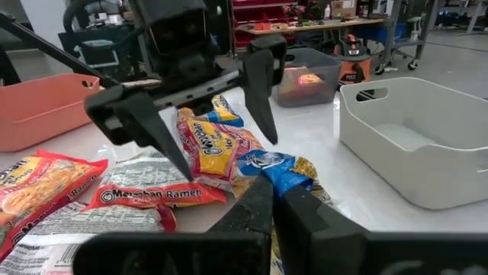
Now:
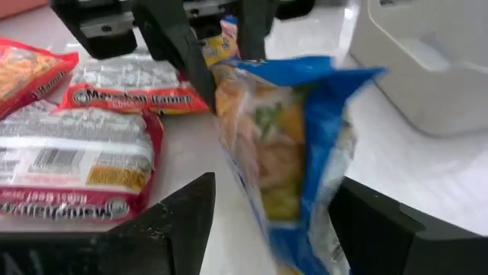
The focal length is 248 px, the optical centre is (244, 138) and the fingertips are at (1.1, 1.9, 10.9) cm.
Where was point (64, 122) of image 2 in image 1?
[91, 219]
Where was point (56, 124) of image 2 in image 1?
[84, 222]
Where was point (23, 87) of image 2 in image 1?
[60, 191]
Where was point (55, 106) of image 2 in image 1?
[84, 206]
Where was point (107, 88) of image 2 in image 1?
[130, 187]
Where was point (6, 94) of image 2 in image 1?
[46, 198]
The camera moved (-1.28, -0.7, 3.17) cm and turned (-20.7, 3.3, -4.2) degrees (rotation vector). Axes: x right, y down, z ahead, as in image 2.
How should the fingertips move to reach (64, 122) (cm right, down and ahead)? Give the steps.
Match in image 1: (91, 219)
Lens distortion: small
Without the rotation = (91, 219) rotated by (20.7, -3.3, 4.2) degrees = (75, 116)
Shift in x = 75 - 64 = 11 px
Pixels from centre = 75 - 244 = -169 px
Depth = (focal length × move right - pixels from centre × move ahead) / shift = (248 × (-1.28) - (-169) × 3.17) / 11 = (-317.44 - (-535.73)) / 11 = 218.29 / 11 = 19.8 cm
Right of the camera ≈ -14.6 cm
Down from the camera ≈ -1.3 cm
From the fingertips = (right, down, depth) - fingertips = (-14.6, -1.3, 19.8) - (1.1, 1.9, 10.9) = (-15.7, -3.2, 8.9) cm
Would closing now pinch that exact spot? no
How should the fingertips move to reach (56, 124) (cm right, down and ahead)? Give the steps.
Match in image 1: (84, 222)
Lens distortion: small
Without the rotation = (84, 222) rotated by (20.7, -3.3, 4.2) degrees = (68, 119)
Shift in x = 68 - 56 = 12 px
Pixels from centre = 68 - 244 = -176 px
Depth = (focal length × move right - pixels from centre × move ahead) / shift = (248 × (-1.28) - (-176) × 3.17) / 12 = (-317.44 - (-557.92)) / 12 = 240.48 / 12 = 20.0 cm
Right of the camera ≈ -15.4 cm
Down from the camera ≈ -1.2 cm
From the fingertips = (right, down, depth) - fingertips = (-15.4, -1.2, 20.0) - (1.1, 1.9, 10.9) = (-16.5, -3.1, 9.1) cm
Would closing now pinch that exact spot? no
